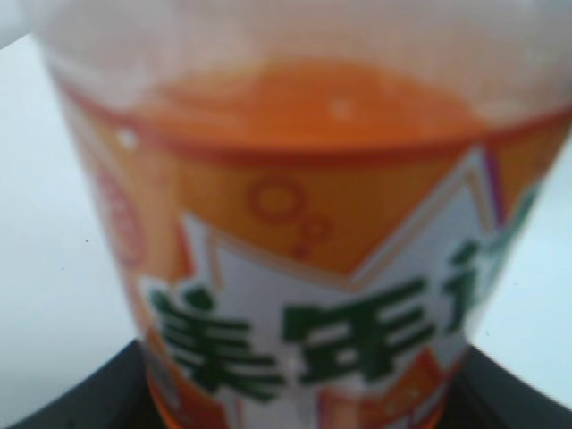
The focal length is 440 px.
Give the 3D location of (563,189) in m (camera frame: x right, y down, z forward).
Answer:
(0.168, -0.007, 0.268)

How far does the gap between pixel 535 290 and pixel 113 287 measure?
0.670 feet

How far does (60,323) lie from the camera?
0.656ft

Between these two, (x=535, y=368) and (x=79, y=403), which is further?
(x=535, y=368)

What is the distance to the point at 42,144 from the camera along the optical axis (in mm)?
297

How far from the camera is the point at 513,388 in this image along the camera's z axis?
7.7cm

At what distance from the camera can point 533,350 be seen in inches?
7.50

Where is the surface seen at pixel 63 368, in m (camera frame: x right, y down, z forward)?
(-0.092, 0.070, 0.184)

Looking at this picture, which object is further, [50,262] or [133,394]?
[50,262]

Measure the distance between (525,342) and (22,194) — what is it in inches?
10.91

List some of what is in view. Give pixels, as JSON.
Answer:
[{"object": "label", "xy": [340, 295]}]

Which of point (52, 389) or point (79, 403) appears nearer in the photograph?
point (79, 403)

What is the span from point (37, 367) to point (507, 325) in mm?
203

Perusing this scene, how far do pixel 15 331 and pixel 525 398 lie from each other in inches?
8.03

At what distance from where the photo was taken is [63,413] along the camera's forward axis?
7.0 cm

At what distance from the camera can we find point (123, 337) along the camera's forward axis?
19.5 cm

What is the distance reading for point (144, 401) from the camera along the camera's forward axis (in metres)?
0.081

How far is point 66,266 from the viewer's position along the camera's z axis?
0.737 feet
